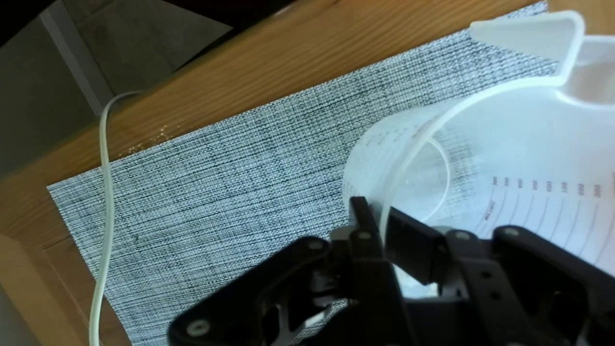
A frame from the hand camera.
Point x=275, y=157 sits 29.8 centimetres from the camera.
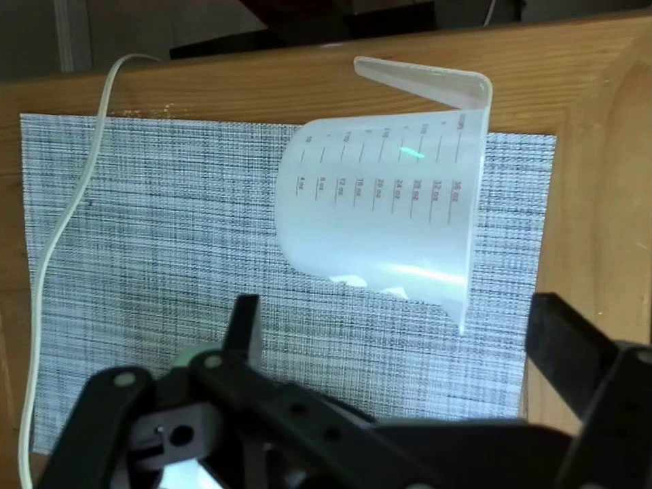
The bench located at x=605, y=204 sits 36.8 centimetres from the camera.
